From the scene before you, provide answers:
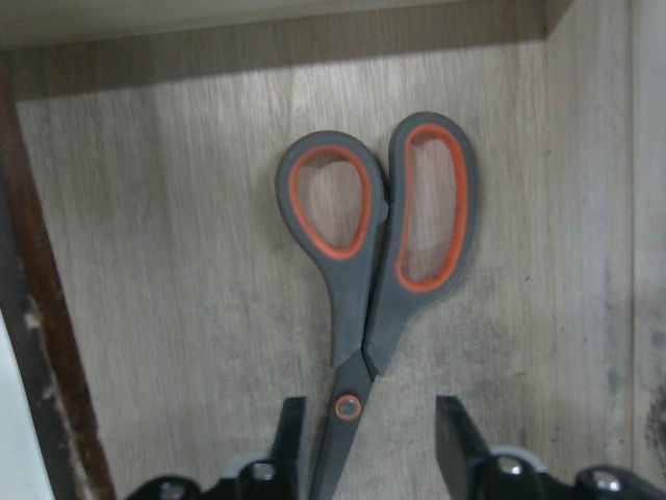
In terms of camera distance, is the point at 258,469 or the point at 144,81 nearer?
the point at 258,469

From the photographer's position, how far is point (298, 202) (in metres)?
0.187

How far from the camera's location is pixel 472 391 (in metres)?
0.206

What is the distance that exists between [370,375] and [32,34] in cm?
17.7

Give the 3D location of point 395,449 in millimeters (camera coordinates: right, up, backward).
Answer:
(27, -86, -211)

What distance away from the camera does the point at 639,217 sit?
0.568 ft

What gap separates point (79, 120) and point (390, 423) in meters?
0.177

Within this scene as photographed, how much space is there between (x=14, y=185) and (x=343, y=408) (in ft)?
0.471

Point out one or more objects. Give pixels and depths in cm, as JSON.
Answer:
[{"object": "scissors", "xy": [358, 302], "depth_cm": 19.5}]

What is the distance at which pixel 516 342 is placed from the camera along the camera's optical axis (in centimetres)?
20.2

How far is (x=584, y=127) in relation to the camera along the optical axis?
7.24 inches

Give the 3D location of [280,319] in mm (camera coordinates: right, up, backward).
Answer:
(-22, -28, -201)

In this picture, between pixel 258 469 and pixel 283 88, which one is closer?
pixel 258 469

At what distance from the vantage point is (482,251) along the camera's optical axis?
19.5cm

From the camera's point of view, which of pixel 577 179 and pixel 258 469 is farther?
pixel 577 179

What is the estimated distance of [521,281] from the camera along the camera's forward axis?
0.198 meters

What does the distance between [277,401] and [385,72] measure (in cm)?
14.1

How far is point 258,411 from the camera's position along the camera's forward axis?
0.682 ft
